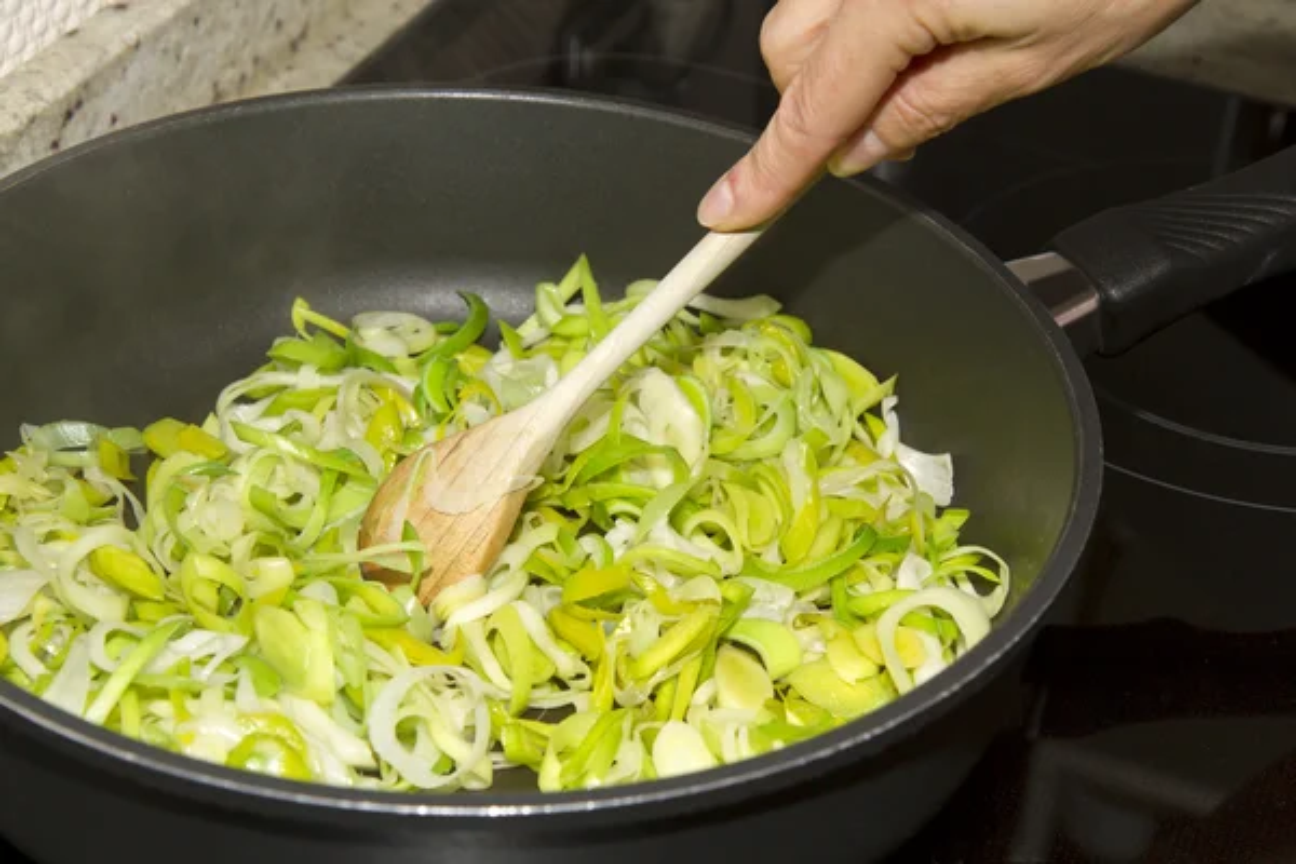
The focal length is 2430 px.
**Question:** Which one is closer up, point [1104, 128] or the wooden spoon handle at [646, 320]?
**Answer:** wooden spoon handle at [646, 320]

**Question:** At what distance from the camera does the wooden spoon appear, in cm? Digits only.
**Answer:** 65

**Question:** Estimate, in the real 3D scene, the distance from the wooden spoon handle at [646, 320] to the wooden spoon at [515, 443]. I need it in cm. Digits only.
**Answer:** 5

